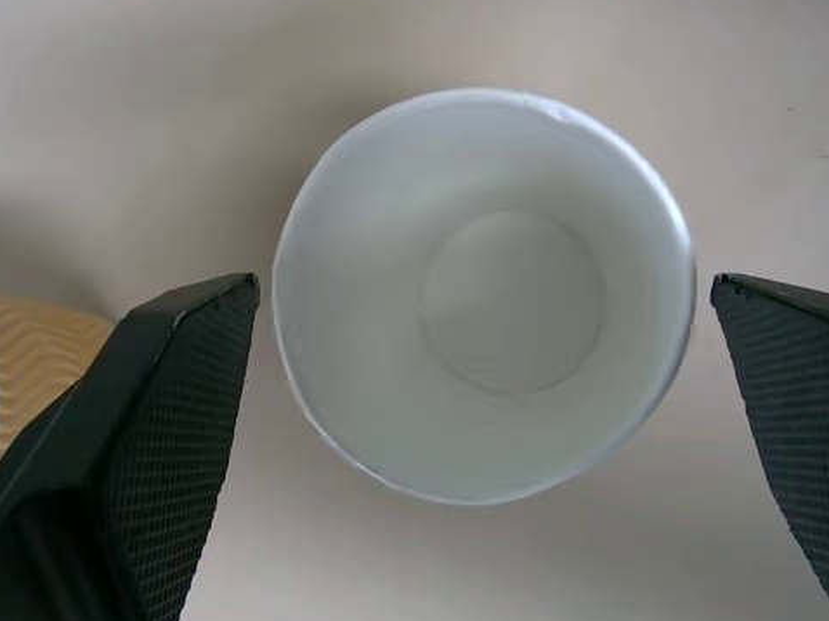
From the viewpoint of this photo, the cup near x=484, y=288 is 8.1 inches away.
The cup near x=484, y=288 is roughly 3.0 inches across.
